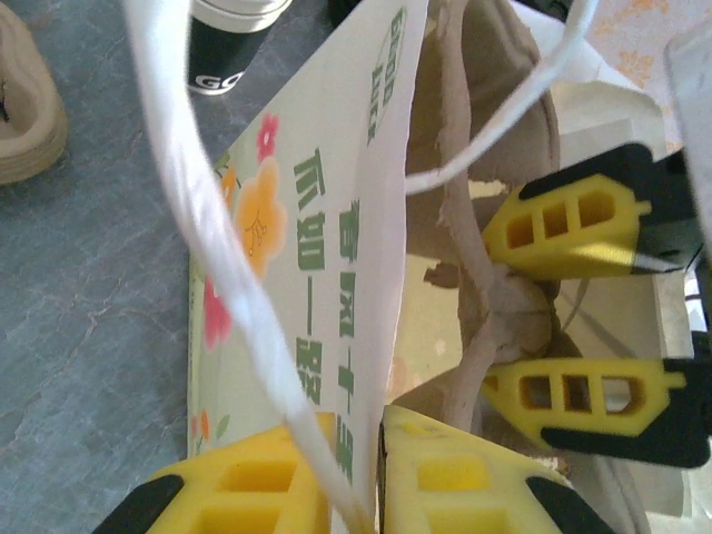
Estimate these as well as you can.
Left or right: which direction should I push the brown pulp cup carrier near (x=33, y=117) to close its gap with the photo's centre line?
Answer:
right
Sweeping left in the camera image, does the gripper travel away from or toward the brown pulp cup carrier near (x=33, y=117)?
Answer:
toward
